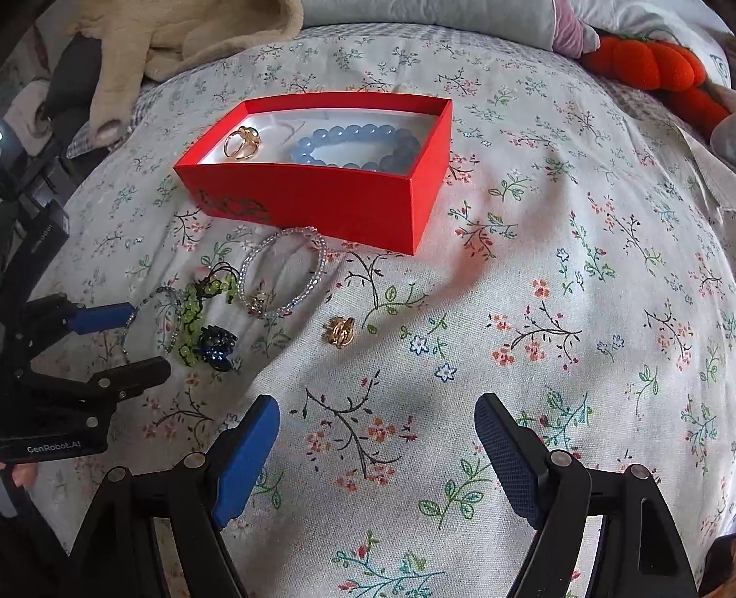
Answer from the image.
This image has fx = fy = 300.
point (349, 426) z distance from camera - 127 millimetres.
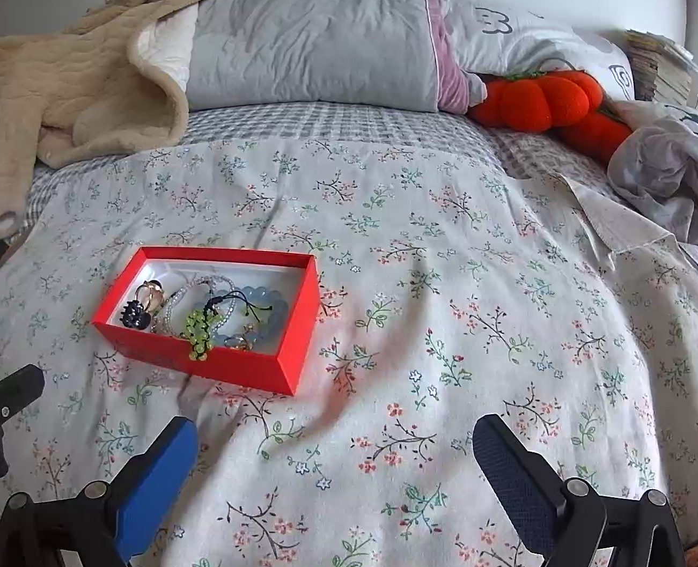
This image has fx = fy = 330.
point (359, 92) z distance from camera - 632 millimetres.
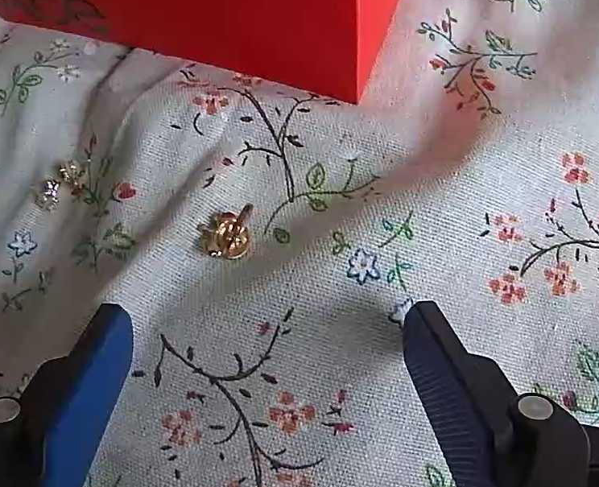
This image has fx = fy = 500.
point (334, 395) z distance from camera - 125 millimetres.
